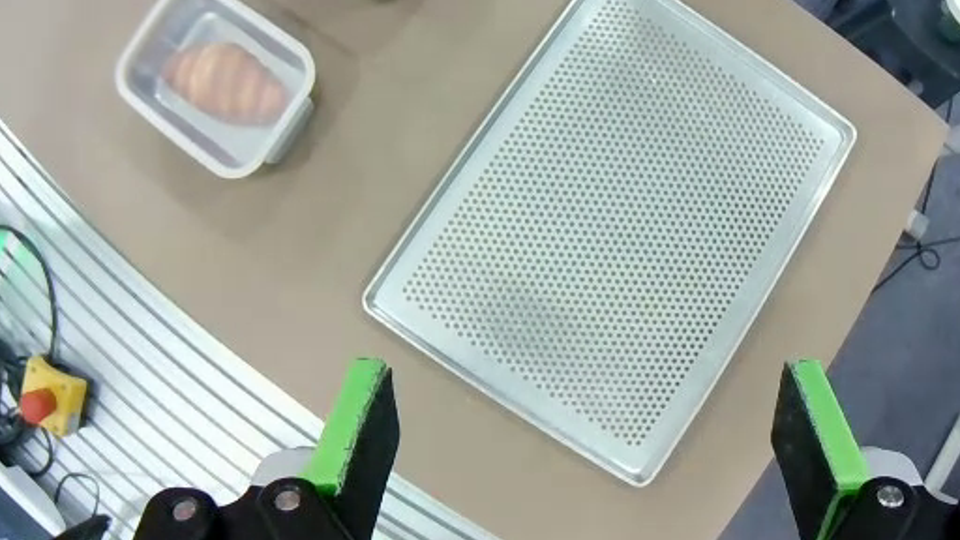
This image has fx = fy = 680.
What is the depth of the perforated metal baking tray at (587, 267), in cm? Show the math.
Physical span: about 40.6 cm
Edge pixels: (499, 399), (737, 42)
Span in pixels = sqrt((737 - 499)^2 + (399 - 42)^2) = 429 px
Distance from the camera = focal length * physical span / span in pixels = 680 * 40.6 / 429 = 64.4 cm
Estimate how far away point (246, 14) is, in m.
0.55
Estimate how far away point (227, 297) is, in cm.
56.5
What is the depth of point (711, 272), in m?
0.61
